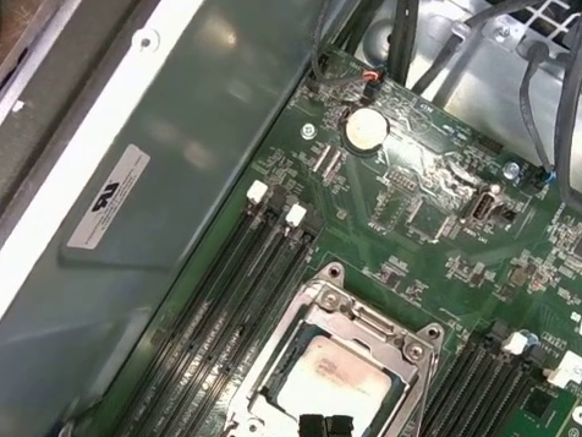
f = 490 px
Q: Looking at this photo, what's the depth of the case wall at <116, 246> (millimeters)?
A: 149 mm
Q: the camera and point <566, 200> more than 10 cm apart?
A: yes
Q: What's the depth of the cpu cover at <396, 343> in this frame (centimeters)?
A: 22.5 cm
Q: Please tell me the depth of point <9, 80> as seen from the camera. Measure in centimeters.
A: 27.1 cm
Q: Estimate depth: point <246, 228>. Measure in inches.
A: 9.2 in
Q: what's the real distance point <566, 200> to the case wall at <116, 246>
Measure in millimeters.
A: 194 mm
